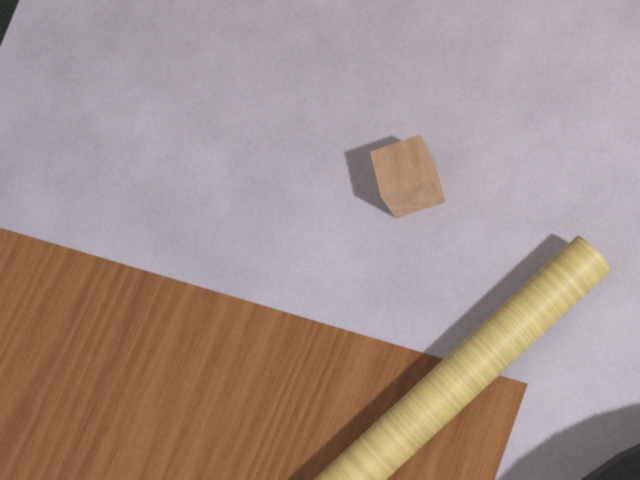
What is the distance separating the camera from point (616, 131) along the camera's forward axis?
65.6cm

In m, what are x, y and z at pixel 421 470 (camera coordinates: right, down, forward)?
(0.052, 0.118, 0.618)

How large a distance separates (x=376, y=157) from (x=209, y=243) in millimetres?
120

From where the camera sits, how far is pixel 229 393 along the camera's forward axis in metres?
0.673

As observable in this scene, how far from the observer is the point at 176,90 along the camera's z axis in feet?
2.536

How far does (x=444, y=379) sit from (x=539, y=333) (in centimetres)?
5.4

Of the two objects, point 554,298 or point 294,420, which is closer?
point 554,298

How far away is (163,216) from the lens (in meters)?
0.737

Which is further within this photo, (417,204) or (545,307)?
(417,204)

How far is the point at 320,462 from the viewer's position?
2.094ft

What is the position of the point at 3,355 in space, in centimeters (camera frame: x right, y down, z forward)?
(-19.4, 7.1, 73.6)

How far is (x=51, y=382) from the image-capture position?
0.717m

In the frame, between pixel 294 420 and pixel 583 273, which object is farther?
pixel 294 420

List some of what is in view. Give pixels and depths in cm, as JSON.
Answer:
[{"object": "block", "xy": [407, 176], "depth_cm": 65.5}]

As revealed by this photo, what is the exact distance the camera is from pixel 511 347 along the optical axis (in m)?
0.605

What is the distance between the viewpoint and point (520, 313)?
1.987 feet

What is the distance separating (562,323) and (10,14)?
1.430 m

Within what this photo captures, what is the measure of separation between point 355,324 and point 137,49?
260mm
